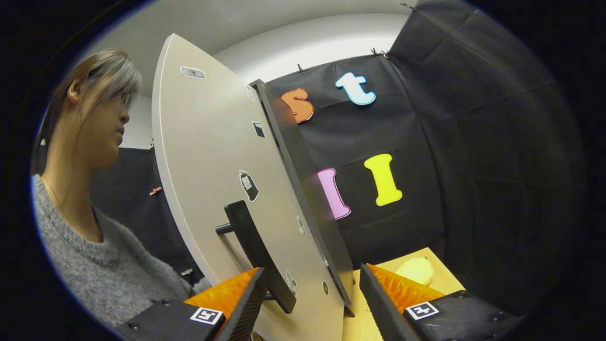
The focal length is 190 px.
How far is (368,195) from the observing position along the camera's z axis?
0.95m

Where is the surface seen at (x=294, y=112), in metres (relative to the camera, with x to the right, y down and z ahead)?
(-0.052, -0.393, 1.064)

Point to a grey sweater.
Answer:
(92, 261)

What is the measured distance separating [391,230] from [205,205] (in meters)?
1.01

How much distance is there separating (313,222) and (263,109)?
370 millimetres

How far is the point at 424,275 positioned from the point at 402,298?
585mm

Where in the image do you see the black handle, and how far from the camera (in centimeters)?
(253, 241), 15.6 centimeters

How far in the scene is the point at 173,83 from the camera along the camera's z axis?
16.3 cm

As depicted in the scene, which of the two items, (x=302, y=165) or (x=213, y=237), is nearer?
(x=213, y=237)

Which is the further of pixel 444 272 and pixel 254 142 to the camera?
pixel 444 272

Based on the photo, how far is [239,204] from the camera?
0.16 m

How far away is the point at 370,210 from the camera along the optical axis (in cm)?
93.8

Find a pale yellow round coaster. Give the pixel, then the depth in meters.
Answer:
(414, 270), 0.464 meters

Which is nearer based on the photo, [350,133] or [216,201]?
[216,201]

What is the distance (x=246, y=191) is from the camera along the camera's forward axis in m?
0.25

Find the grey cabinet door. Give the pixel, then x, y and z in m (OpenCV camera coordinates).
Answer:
(209, 168), at (-0.104, -0.004, 0.190)

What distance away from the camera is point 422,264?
1.569 ft

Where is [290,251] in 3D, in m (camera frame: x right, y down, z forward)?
(-0.023, 0.157, 0.291)

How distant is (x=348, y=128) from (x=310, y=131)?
8.39 inches

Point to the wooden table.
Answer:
(366, 331)

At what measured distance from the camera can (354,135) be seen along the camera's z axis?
988mm

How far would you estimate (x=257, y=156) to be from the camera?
13.13 inches
